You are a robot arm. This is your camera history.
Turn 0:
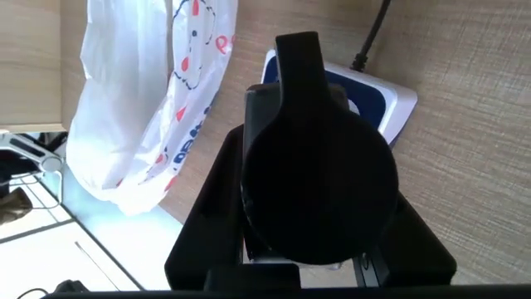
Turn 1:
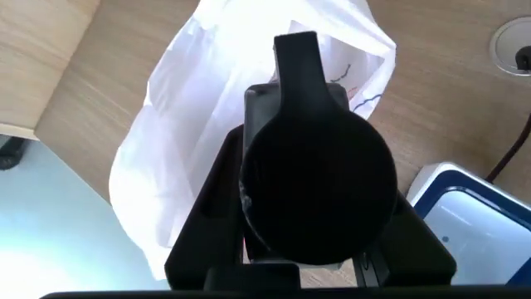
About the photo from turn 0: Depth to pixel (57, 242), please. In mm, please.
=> 2126 mm.
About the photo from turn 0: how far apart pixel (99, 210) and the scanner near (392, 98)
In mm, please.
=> About 2436 mm apart.
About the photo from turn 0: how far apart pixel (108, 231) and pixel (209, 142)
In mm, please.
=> Best guess: 2162 mm.
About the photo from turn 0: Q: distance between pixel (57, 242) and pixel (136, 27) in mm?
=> About 2500 mm, straight-line.
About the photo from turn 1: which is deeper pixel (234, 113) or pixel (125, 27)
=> Pixel (125, 27) is the farther one.
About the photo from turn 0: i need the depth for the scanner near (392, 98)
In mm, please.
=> Around 156 mm.
